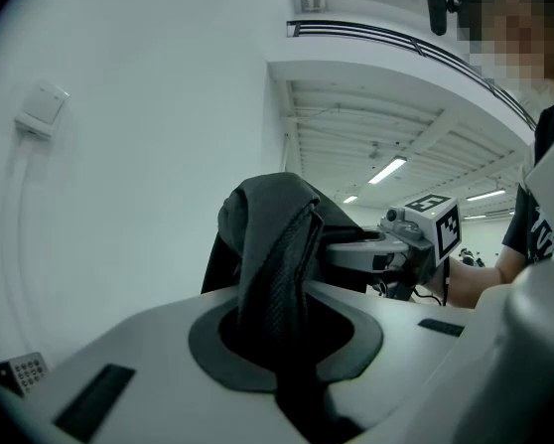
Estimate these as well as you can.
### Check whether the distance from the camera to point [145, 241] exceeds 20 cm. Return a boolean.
True

